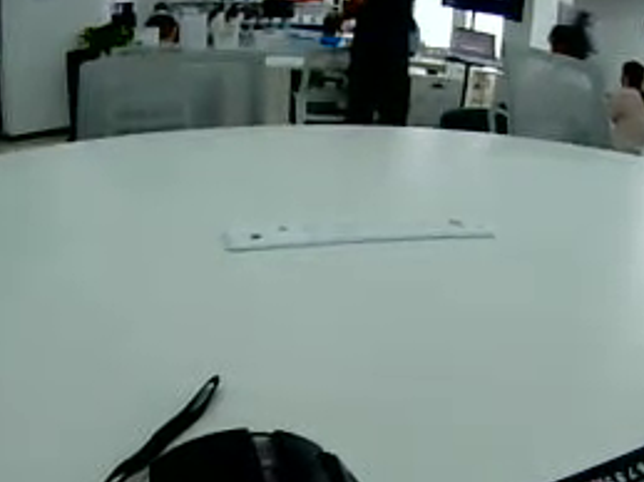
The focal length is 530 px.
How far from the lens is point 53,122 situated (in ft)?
15.150

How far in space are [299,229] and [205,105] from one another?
81.7cm

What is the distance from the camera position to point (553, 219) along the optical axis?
0.624m

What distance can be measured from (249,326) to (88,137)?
103.5 cm

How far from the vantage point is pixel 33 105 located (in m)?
4.500

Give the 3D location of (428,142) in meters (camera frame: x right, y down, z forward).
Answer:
(0.198, -0.189, 0.972)

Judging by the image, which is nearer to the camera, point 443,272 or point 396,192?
point 443,272

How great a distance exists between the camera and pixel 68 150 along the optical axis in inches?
33.56

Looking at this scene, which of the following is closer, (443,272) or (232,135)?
(443,272)

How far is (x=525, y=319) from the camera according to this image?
1.279 feet

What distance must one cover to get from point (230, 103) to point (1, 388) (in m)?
1.053

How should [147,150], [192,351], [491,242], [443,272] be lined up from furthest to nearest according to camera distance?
[147,150] > [491,242] > [443,272] > [192,351]

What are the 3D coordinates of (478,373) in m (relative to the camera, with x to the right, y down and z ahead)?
(0.101, 0.084, 0.322)

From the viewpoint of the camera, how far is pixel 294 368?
0.319 m

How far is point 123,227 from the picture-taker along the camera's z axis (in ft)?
1.705

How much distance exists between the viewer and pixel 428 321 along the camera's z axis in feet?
1.243

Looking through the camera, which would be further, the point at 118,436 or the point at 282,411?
the point at 282,411

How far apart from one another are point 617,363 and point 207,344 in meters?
0.297

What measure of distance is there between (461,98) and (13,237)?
413.6cm

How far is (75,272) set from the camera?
1.396 feet

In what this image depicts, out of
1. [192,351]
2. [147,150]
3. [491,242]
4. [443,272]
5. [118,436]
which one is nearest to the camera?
[118,436]

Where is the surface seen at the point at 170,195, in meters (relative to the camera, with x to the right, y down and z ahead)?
(-0.181, -0.059, 0.617)

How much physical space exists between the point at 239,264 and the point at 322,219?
0.438 ft
